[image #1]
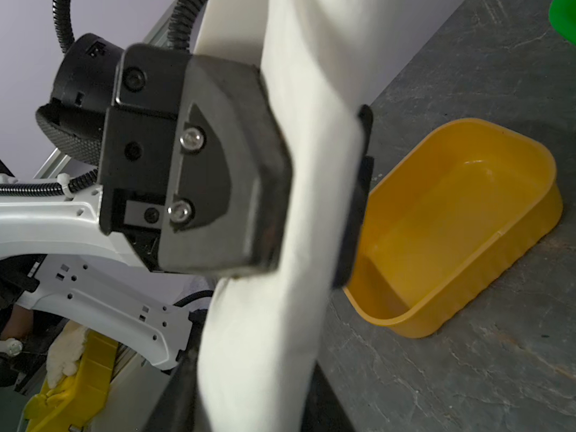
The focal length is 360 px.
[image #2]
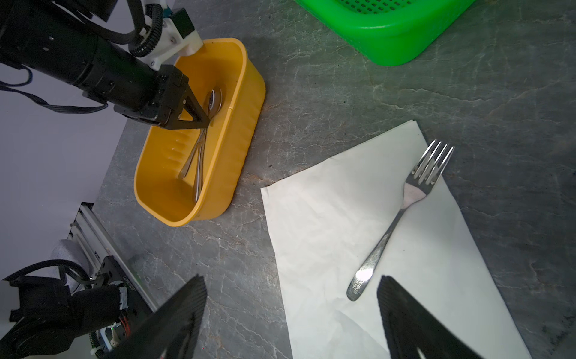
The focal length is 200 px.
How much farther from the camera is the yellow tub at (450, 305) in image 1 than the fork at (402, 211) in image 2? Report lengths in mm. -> 174 mm
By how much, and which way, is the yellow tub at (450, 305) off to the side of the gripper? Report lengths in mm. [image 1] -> Right: 212 mm
